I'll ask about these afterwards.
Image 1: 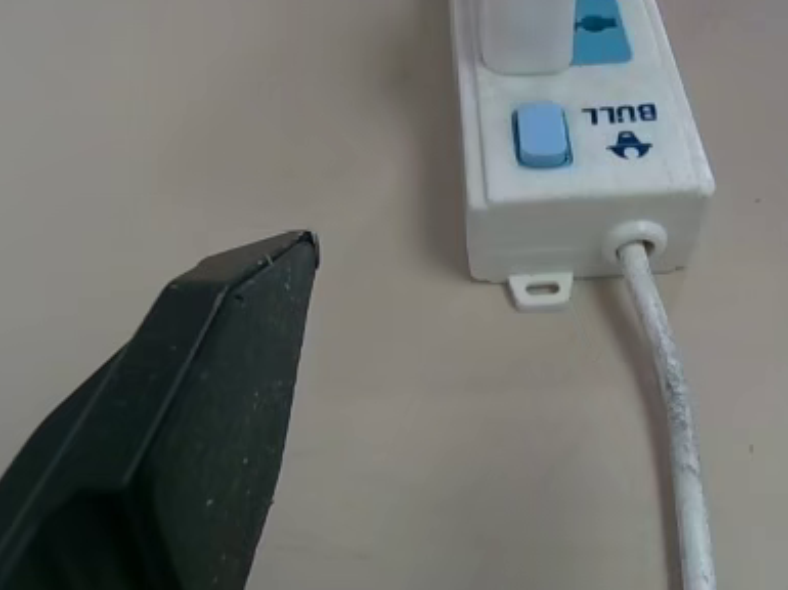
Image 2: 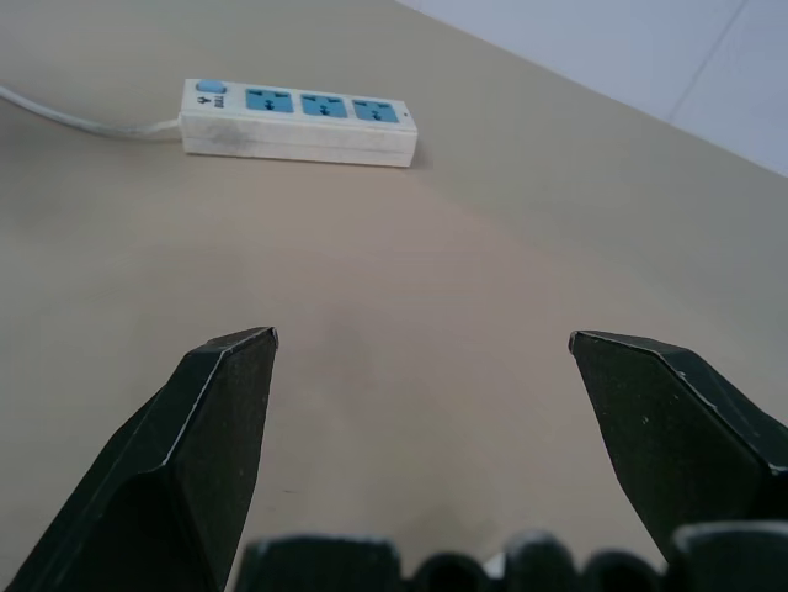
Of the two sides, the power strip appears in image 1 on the right.
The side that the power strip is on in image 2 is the left.
